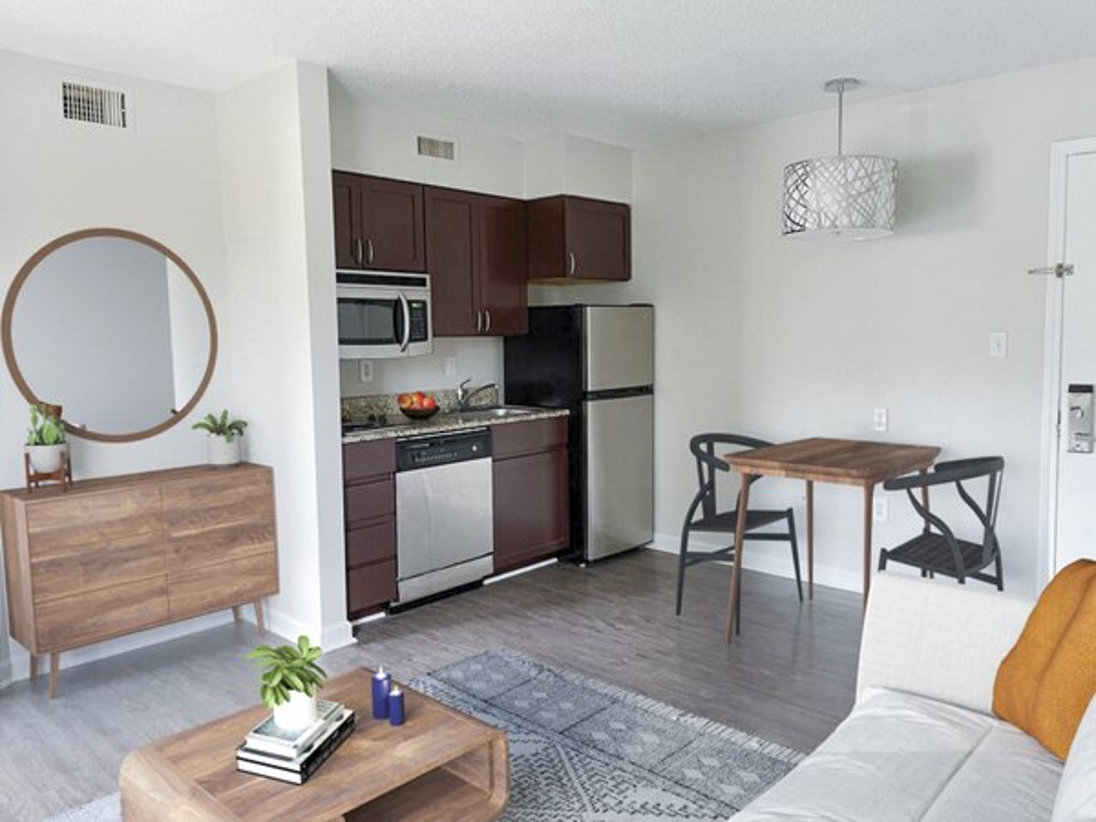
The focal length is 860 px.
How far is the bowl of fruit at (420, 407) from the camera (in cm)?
448.0
